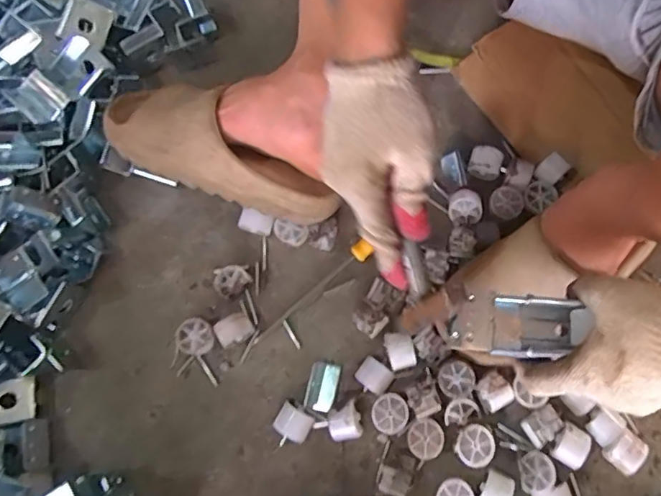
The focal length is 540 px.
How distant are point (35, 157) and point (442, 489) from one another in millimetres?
536

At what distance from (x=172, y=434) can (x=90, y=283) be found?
0.18m

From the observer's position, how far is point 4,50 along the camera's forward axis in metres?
0.62

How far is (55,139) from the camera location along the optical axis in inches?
24.99

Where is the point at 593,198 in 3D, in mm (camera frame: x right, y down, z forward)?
(233, -44, 448)

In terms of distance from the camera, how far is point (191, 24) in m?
0.65

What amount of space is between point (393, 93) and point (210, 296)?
339 millimetres

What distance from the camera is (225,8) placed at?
0.69 meters

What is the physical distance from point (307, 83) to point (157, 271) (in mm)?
266

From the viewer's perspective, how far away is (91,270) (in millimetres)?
614

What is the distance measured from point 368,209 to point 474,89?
0.32 meters

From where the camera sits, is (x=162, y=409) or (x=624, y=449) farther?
(x=162, y=409)

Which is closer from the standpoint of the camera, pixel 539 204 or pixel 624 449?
pixel 624 449

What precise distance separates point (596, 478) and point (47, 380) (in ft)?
1.81

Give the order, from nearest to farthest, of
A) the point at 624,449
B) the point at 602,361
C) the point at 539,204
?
the point at 602,361, the point at 624,449, the point at 539,204

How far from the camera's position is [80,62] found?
2.052ft

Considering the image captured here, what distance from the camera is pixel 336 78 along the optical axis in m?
0.36

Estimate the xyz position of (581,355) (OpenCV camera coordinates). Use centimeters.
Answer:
(17.4, 7.4, 35.5)

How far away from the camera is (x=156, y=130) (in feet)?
1.79

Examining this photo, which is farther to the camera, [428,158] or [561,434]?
[561,434]

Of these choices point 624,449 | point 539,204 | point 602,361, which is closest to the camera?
point 602,361

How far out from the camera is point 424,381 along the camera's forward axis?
520 millimetres

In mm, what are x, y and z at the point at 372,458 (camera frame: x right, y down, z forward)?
(45, 202, 534)
